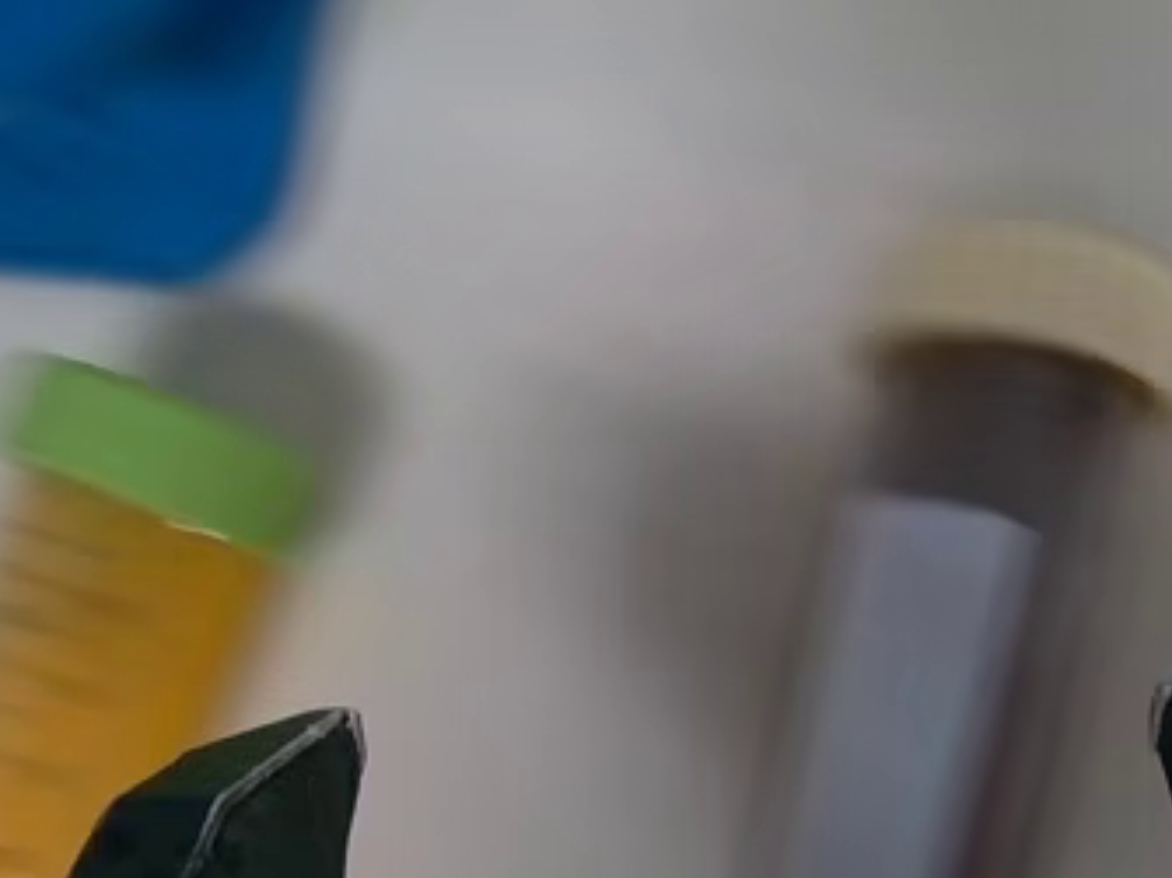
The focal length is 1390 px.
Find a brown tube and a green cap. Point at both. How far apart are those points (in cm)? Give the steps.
Brown tube: at (1037, 341), depth ≈ 13.1 cm
Green cap: at (78, 421), depth ≈ 14.6 cm
Difference across the image ≈ 9.7 cm
Depth difference = 14.6 − 13.1 = 1.5 cm
Distance = √(difference across the image² + depth difference²) = √(9.7² + 1.5²) = 9.8 cm
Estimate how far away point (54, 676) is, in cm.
14.8
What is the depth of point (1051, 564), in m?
0.130
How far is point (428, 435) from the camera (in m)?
0.164
